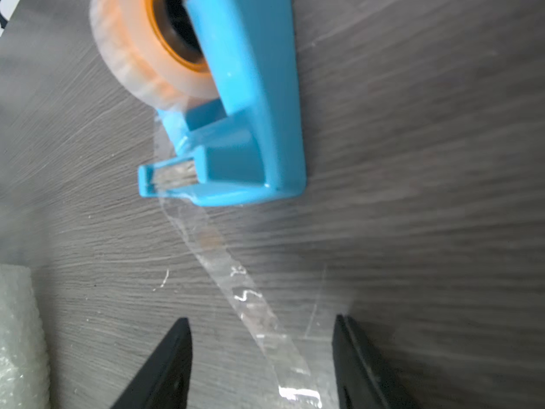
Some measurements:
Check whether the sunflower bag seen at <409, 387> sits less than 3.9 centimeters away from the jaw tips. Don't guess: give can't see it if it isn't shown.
can't see it
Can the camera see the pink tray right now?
Nope
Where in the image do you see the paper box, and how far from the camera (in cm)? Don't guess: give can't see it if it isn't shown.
can't see it
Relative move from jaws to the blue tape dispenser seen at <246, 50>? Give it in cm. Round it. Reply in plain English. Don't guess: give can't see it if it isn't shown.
Seen from the gripper's frame, the fingertips reach the blue tape dispenser seen at <246, 50> by moving 1 centimeter to the left, 8 centimeters up and 4 centimeters forward.
